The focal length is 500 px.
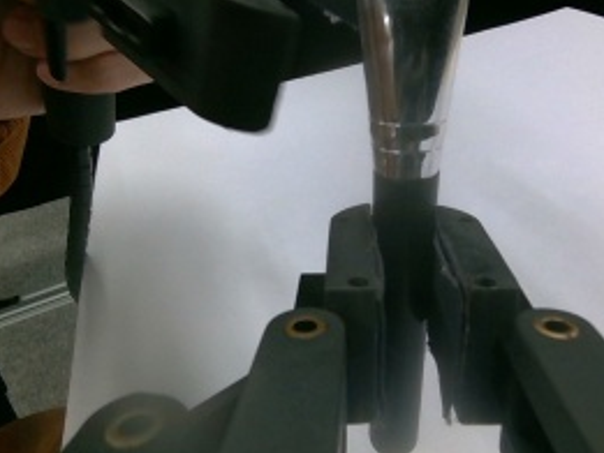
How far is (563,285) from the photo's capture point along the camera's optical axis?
0.234 m

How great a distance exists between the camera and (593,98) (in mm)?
360

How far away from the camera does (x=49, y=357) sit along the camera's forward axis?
1240 mm

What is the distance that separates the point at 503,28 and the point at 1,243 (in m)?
1.643

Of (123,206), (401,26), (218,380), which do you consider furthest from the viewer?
(123,206)

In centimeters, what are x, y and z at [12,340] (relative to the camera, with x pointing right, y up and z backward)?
(-69.9, -27.8, -130.6)

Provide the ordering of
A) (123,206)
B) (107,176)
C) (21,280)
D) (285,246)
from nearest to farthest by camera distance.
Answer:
(285,246), (123,206), (107,176), (21,280)

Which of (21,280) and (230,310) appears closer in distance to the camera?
(230,310)

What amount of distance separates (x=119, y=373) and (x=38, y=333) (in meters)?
1.206

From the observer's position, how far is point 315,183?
1.127 ft

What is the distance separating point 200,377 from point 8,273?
1.503 metres

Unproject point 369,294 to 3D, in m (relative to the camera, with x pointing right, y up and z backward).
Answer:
(0.009, -0.009, -0.067)

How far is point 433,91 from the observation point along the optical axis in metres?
0.067

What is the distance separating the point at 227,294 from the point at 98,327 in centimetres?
6.9

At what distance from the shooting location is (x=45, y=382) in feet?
3.874

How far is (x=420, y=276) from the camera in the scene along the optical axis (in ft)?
0.274

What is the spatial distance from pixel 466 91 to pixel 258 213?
0.211m

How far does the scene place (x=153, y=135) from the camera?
17.74 inches

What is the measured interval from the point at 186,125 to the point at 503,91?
10.77 inches

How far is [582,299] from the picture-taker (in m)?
0.226

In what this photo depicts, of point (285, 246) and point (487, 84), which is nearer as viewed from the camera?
point (285, 246)

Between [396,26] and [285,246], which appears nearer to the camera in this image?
[396,26]

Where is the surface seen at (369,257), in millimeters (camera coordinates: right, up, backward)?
(10, -5, -74)
